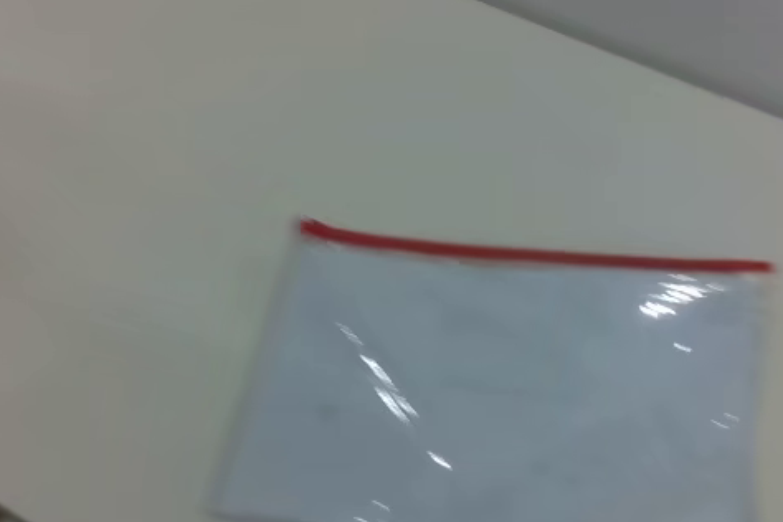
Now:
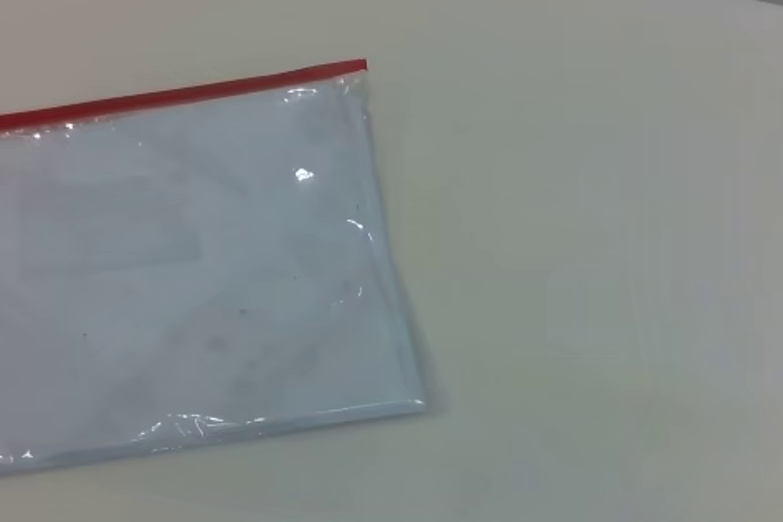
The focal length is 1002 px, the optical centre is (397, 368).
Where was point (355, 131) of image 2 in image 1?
[750, 328]
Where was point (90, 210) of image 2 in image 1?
[500, 340]
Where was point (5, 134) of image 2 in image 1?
[450, 259]
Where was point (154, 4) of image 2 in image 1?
[598, 173]
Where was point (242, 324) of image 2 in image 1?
[601, 476]
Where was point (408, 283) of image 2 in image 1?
[764, 484]
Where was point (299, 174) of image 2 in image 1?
[687, 355]
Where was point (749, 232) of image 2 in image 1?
out of view
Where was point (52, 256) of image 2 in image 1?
[460, 372]
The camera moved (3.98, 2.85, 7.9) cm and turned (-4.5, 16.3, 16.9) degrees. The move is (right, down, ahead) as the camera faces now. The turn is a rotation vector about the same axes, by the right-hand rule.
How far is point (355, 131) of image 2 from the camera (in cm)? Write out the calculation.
Same point in image 1: (750, 328)
Lens distortion: small
With the camera's turn undone = (750, 328) rotated by (4.5, -16.3, -16.9) degrees = (420, 198)
Shift in y = 198 - 131 = 67 px
Pixels from centre = 198 - 368 = -170 px
Depth = (focal length · move down - pixels from centre · move ahead) / shift = (1002 · 2.85 - (-170) · 7.9) / 67 = (2855.7 - (-1343)) / 67 = 4198.7 / 67 = 62.7 cm
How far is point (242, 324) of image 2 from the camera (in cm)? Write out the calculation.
Same point in image 1: (601, 476)
Lens distortion: small
With the camera's turn undone = (601, 476) rotated by (4.5, -16.3, -16.9) degrees = (327, 375)
Shift in x = 327 - 242 = 85 px
Pixels from centre = 327 - 397 = -70 px
Depth = (focal length · move right - pixels from centre · move ahead) / shift = (1002 · 3.98 - (-70) · 7.9) / 85 = (3987.96 - (-553)) / 85 = 4540.96 / 85 = 53.4 cm
